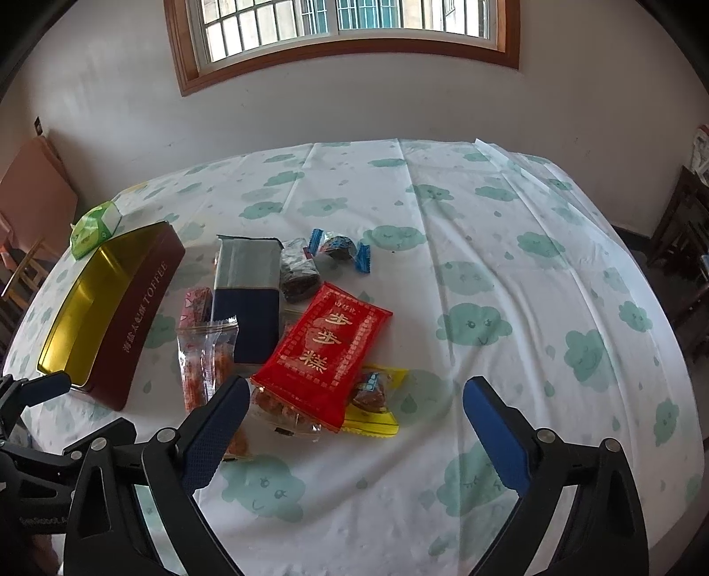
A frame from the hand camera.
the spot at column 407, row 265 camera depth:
26.2 centimeters.
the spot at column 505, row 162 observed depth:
41.0 centimeters.
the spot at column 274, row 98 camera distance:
92.0 centimeters.
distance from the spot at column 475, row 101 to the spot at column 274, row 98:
86.1 centimeters.
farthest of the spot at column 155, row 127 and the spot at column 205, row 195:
The spot at column 155, row 127.
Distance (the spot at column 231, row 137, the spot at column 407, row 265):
128.2 centimeters.
